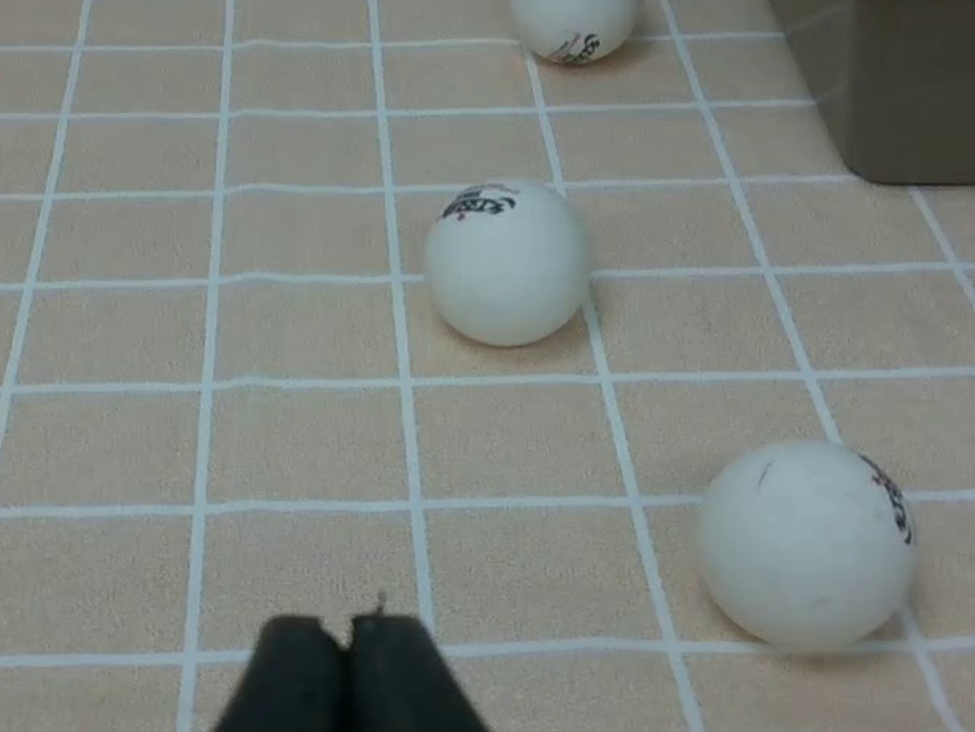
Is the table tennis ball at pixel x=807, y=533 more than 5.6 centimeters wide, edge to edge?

no

